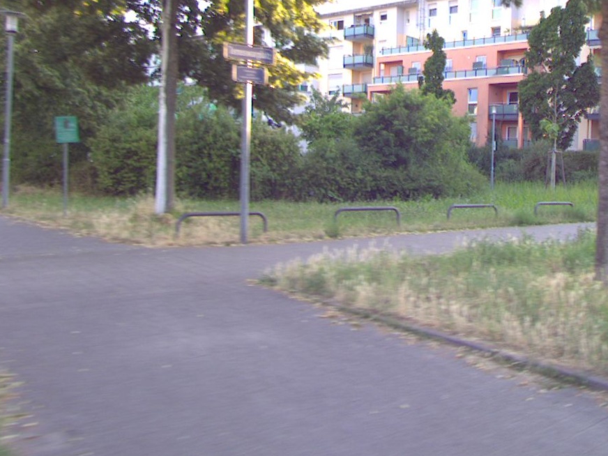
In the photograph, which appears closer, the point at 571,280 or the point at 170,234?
the point at 571,280

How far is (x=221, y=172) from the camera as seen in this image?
20251mm

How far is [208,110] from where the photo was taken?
20829 mm

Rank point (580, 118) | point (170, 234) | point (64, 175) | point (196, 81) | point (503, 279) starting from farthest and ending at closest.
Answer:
1. point (580, 118)
2. point (64, 175)
3. point (196, 81)
4. point (170, 234)
5. point (503, 279)

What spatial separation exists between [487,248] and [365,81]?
208 ft

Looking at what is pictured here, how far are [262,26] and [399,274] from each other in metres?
7.17

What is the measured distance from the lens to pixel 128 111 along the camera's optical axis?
981 inches

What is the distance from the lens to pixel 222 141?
20123 mm

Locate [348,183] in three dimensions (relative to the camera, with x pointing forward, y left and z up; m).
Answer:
(20.13, -1.34, 1.26)

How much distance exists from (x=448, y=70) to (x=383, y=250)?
168 feet

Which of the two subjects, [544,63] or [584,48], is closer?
[544,63]

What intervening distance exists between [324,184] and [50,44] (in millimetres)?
8887

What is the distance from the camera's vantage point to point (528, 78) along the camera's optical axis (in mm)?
45789

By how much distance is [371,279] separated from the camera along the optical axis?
297 inches

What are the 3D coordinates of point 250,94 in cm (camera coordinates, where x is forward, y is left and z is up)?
(1380, 103, 256)

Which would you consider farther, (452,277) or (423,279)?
(452,277)

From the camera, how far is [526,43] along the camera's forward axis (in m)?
53.9

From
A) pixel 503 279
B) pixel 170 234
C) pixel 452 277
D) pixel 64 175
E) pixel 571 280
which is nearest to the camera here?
pixel 571 280

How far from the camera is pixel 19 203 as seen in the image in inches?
688

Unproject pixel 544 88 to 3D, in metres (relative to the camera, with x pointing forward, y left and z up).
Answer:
(44.26, -16.05, 8.86)

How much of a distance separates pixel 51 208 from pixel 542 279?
1203cm

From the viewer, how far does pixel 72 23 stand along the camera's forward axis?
13.3m

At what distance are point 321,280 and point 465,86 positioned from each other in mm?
52731
